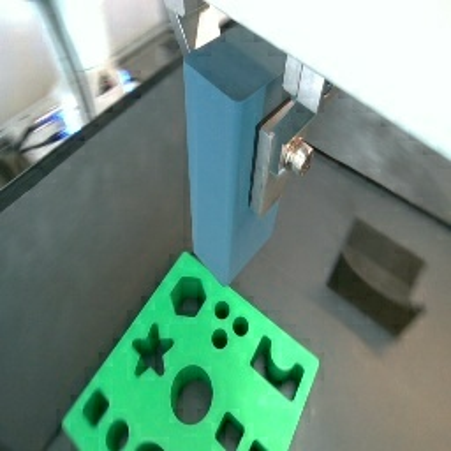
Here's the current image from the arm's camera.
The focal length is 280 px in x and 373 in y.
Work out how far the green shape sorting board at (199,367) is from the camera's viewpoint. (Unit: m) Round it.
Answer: ~0.36 m.
